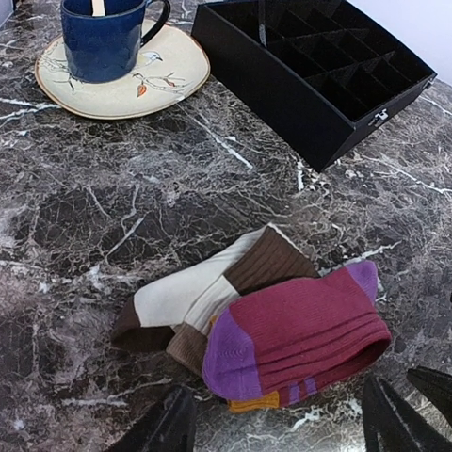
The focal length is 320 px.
Someone directly behind the camera, looking where it looks, wants to face the sock @ (297, 336). Should they turn right or left?
[a] right [b] left
-> [a]
If you covered the left half of this photo with your hand, would most of the sock @ (297, 336) still be visible?
[a] no [b] yes
-> [b]
